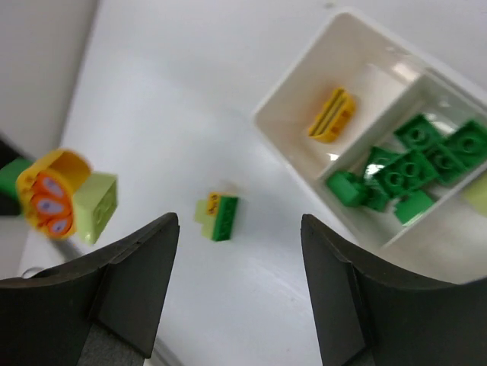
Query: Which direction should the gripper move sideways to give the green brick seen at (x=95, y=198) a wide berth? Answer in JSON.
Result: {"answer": "right"}
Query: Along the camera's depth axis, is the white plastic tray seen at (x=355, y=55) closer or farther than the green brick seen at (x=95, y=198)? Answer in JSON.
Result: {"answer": "farther"}
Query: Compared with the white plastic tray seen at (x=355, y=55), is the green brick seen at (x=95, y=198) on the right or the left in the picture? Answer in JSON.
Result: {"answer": "left"}
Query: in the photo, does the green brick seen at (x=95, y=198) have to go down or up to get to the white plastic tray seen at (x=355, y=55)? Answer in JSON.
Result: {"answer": "up"}
